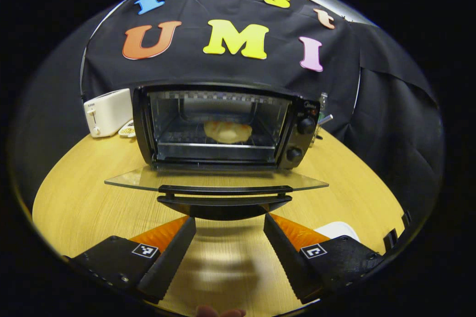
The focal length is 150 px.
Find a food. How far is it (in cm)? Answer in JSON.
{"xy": [227, 132], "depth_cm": 26.3}
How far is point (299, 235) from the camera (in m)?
0.094
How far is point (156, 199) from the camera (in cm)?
21.1
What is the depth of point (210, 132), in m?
0.268
